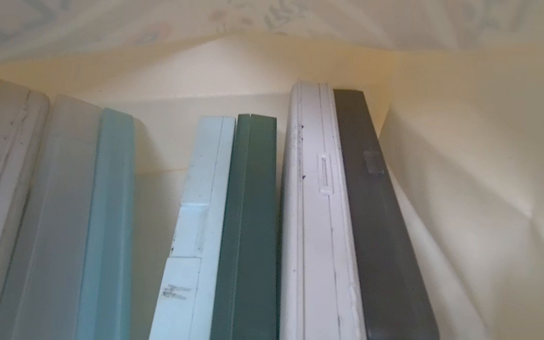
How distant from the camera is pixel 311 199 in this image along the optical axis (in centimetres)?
14.5

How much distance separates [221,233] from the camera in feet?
0.530

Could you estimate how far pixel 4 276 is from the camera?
0.137 meters

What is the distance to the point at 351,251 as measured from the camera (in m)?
0.126
